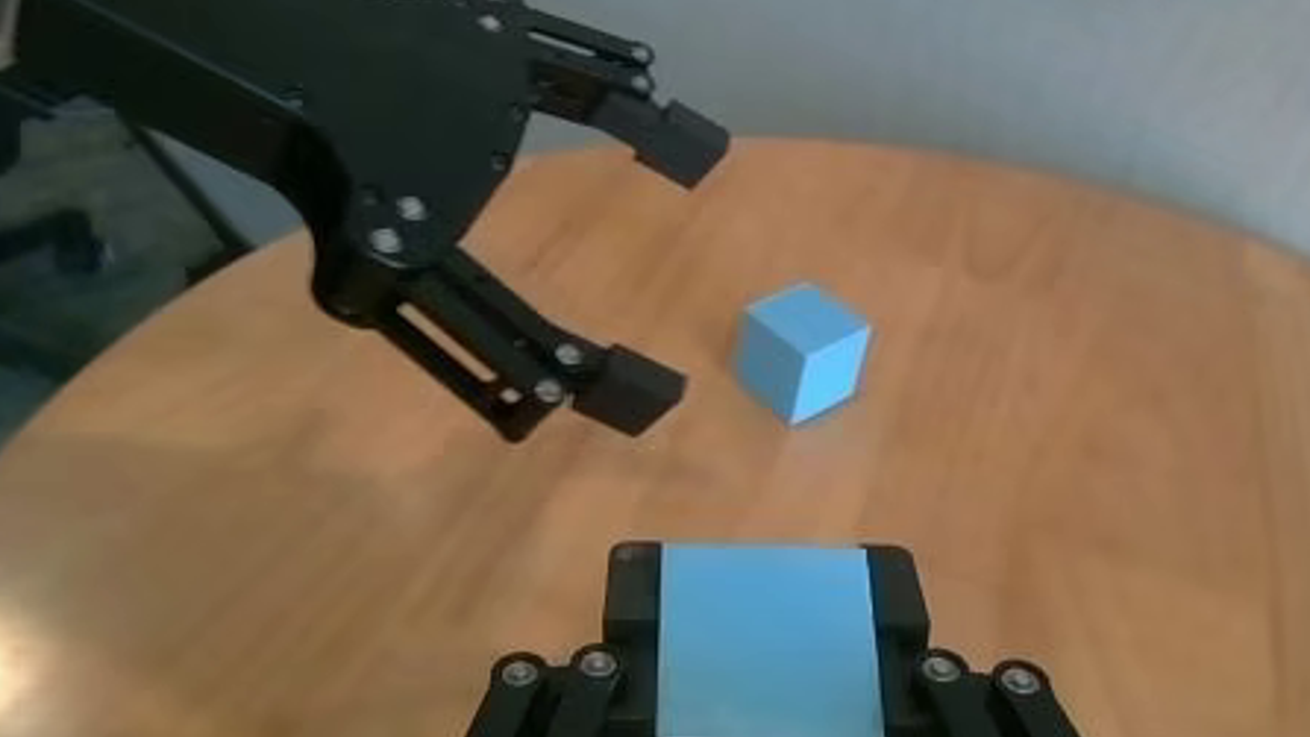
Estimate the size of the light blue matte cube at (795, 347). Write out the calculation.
Real size ≈ 4.6 cm
Endpoints: (746, 310), (852, 390)
Apparent size = √((852 − 746)² + (390 − 310)²) = 133 px
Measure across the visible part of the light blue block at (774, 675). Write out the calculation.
Real size ≈ 2.7 cm
Endpoints: (659, 675), (876, 675)
Apparent size = 876 − 659 = 217 px
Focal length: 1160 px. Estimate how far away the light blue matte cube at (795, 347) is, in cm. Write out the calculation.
Distance from the camera = focal length × real size ÷ apparent size = 1160 × 4.6 ÷ 133 = 40.1 cm
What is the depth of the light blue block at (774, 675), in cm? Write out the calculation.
Distance from the camera = focal length × real size ÷ apparent size = 1160 × 2.7 ÷ 217 = 14.4 cm
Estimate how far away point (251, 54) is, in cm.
22.7
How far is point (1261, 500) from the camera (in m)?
0.382
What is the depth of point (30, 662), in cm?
27.7
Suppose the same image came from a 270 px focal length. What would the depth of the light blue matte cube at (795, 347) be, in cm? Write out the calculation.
Distance from the camera = focal length × real size ÷ apparent size = 270 × 4.6 ÷ 133 = 9.3 cm
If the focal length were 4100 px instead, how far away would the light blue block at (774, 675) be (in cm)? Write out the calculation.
Distance from the camera = focal length × real size ÷ apparent size = 4100 × 2.7 ÷ 217 = 51.0 cm
